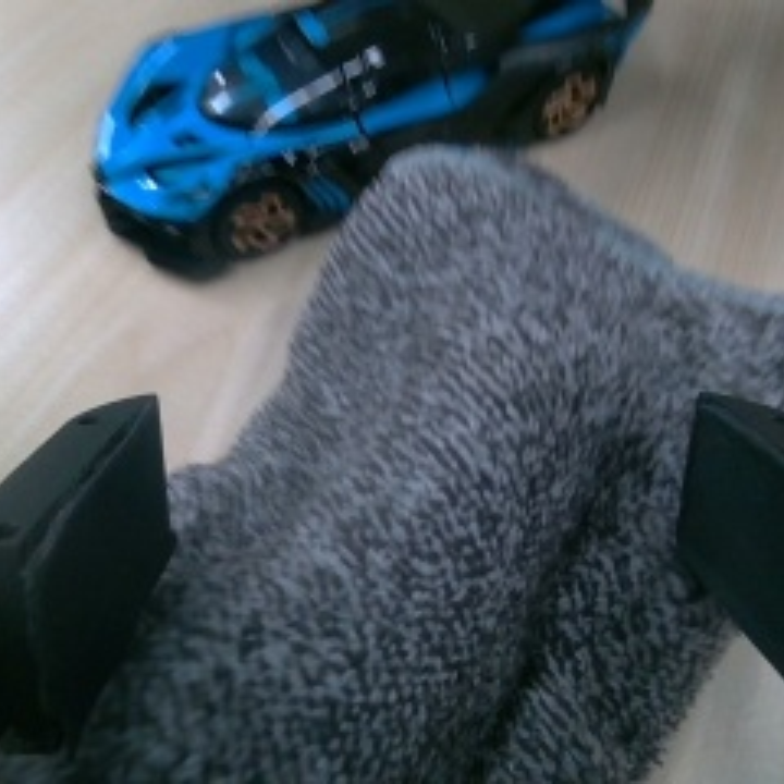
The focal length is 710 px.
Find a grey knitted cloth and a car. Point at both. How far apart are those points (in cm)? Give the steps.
Grey knitted cloth: at (432, 622), depth ~ 8.5 cm
Car: at (269, 106), depth ~ 17.3 cm
Gap in the image plane ~ 10.2 cm
Depth gap = 17.3 - 8.5 = 8.8 cm
Straight-line distance = sqrt(gap in the image plane**2 + depth gap**2) = sqrt(10.2**2 + 8.8**2) = 13.5 cm
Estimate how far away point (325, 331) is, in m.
0.131
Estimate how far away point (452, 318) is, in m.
0.106
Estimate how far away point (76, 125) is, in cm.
21.1
